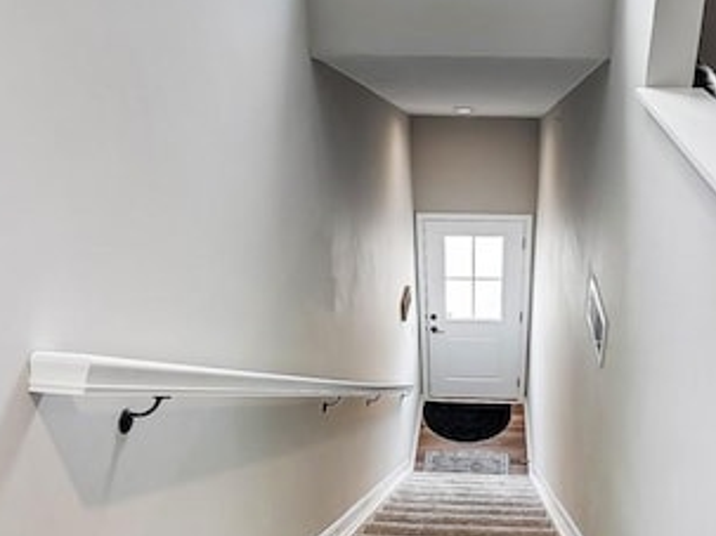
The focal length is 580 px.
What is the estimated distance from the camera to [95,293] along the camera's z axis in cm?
114

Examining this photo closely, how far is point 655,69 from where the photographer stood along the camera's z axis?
156 cm

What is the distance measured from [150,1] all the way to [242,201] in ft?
2.10

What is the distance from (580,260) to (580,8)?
1.24 meters

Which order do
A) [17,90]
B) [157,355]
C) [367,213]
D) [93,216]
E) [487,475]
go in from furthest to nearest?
[487,475]
[367,213]
[157,355]
[93,216]
[17,90]

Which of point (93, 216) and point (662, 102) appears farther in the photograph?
point (662, 102)

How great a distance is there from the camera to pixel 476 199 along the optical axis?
200 inches

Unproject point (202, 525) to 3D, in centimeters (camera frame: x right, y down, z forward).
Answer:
(-36, 63, 153)

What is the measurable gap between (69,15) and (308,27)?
5.12 ft

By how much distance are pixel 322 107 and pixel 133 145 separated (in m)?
1.54

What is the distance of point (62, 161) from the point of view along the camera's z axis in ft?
3.44

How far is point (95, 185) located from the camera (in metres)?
1.13

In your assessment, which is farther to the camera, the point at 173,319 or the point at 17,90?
the point at 173,319

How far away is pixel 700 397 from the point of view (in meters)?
1.11

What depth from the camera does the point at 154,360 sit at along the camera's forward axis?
1.33 meters

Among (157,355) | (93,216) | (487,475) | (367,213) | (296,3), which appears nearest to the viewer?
(93,216)

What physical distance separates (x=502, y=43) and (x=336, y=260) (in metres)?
1.31

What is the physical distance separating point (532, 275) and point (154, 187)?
4.30m

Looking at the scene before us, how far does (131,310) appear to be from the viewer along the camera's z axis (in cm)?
125

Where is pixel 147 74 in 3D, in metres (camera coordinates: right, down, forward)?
(-0.41, -0.40, 1.30)

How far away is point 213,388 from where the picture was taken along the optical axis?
1.36m

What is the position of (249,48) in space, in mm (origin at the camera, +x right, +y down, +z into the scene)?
(-301, -667, 1854)

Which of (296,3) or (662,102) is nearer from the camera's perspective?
(662,102)
